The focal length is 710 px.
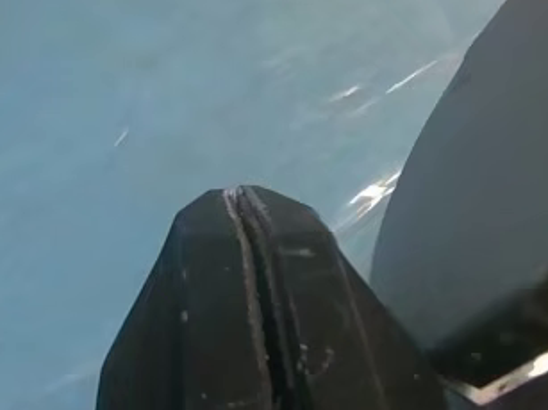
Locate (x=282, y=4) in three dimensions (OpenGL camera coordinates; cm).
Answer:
(0.3, 8.6, -30.2)

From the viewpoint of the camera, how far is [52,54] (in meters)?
0.235

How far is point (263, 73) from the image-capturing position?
254mm

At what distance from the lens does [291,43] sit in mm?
277

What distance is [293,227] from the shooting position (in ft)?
0.265

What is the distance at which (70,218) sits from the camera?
178 millimetres

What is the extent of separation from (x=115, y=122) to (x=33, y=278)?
0.069 metres

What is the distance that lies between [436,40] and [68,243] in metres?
0.195

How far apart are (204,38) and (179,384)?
21.8cm

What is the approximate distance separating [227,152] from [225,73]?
4.5cm

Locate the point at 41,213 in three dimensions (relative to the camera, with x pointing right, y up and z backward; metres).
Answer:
(-0.060, -0.002, -0.177)

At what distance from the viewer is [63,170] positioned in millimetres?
191

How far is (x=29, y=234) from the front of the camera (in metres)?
0.170

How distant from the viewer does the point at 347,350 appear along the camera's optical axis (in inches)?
2.64

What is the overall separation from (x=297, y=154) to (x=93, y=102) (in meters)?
0.066

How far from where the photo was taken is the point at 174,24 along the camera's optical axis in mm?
269

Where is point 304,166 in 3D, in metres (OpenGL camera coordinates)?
(0.008, 0.012, -0.219)

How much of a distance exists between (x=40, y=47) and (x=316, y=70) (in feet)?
0.333
